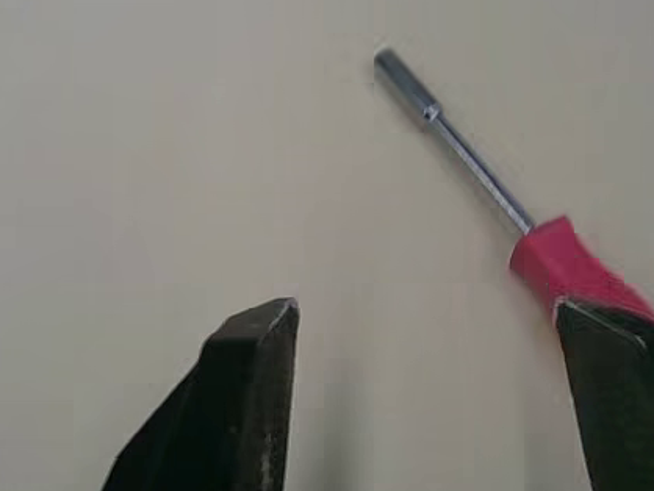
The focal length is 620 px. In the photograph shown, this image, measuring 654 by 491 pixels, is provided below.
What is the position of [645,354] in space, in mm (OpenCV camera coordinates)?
(37, 13, 69)

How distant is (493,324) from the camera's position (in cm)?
17.2

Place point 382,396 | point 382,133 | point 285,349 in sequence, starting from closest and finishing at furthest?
1. point 285,349
2. point 382,396
3. point 382,133

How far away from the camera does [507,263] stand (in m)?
0.181

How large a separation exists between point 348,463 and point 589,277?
0.078 meters

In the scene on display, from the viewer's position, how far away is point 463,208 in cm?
19.3

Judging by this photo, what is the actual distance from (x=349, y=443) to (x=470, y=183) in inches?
3.58

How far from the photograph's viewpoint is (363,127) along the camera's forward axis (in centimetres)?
21.4

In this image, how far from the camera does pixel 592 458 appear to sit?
0.085 meters

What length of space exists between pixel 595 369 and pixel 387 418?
84mm

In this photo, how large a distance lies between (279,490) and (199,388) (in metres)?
0.028

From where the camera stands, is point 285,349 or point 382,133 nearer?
point 285,349

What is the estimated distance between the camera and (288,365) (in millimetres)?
109

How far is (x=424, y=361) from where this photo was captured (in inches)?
6.56

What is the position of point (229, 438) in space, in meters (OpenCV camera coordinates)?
(-0.010, 0.020, 0.065)

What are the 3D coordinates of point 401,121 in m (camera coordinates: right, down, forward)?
(0.026, -0.043, 0.214)

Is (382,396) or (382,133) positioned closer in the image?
(382,396)

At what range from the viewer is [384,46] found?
0.237 m

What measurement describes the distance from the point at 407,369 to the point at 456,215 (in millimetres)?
54

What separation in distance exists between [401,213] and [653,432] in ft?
0.433

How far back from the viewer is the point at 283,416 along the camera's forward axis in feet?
0.311

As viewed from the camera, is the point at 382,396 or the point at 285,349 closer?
the point at 285,349

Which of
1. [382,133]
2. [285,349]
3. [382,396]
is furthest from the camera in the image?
[382,133]
